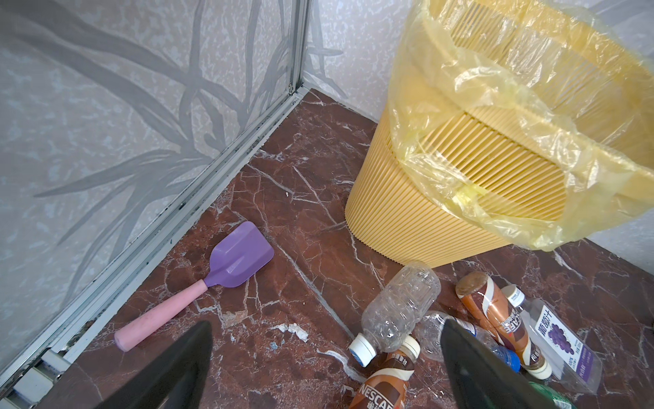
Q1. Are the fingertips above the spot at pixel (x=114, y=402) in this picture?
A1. yes

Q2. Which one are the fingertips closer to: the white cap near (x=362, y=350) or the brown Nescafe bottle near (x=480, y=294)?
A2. the white cap

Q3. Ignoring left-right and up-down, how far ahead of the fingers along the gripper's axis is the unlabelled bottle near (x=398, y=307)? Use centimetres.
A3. 16.2 centimeters

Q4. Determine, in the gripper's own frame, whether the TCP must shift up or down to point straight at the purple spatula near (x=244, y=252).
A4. down

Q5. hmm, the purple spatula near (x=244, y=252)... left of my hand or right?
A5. left

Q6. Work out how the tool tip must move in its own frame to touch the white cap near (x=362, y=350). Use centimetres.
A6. 5.0 centimeters to the right, 20.6 centimeters down, 12.5 centimeters forward

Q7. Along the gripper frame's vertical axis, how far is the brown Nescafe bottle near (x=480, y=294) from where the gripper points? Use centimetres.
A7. 18.9 centimeters down

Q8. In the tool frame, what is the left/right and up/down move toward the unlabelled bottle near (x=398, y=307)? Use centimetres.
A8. 10.4 centimeters to the right, 17.6 centimeters down

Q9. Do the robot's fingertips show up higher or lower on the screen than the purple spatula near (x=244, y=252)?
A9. lower

